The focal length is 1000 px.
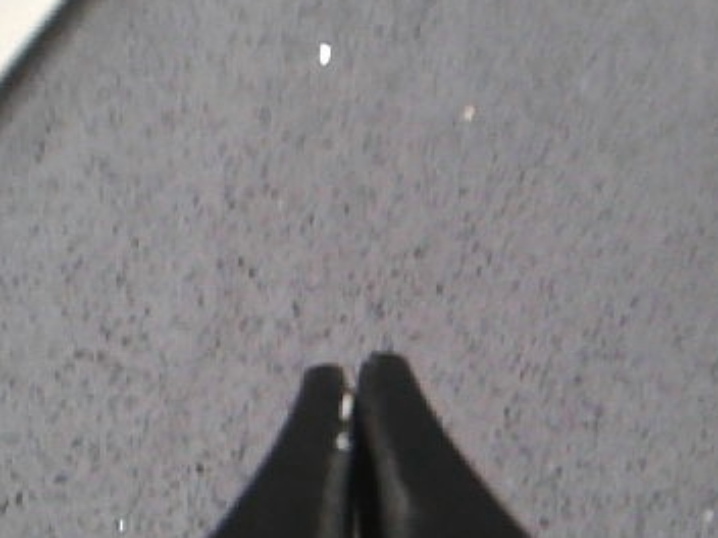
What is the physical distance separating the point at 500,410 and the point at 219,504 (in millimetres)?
89

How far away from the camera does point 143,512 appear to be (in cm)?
25.9

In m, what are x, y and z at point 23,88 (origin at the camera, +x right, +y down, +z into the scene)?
(-0.108, -0.058, 0.318)

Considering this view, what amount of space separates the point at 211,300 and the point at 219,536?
21.8 centimetres

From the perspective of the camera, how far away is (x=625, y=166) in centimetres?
37.7

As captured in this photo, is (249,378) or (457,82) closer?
(249,378)

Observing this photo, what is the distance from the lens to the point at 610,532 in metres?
0.293

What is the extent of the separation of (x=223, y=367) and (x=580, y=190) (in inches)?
6.00

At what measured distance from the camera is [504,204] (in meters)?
0.349

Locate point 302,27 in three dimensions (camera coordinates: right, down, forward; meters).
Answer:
(-0.021, -0.091, 0.368)

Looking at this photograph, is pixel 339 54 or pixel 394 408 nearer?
pixel 394 408

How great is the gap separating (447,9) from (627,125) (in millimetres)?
85

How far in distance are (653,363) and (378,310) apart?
0.093 meters

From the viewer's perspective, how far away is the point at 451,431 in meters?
0.296

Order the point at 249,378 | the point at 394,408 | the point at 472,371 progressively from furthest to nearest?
the point at 472,371 → the point at 249,378 → the point at 394,408

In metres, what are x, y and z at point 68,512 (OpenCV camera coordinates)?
(-0.071, 0.059, 0.254)

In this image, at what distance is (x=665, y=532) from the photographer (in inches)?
11.75

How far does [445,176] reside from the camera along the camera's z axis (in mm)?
348

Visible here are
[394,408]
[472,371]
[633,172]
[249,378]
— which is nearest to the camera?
[394,408]

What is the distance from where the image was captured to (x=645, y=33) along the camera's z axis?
425 millimetres

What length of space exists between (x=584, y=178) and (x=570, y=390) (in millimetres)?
89

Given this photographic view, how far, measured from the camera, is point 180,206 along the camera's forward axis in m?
0.311

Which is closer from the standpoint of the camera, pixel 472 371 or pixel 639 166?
pixel 472 371
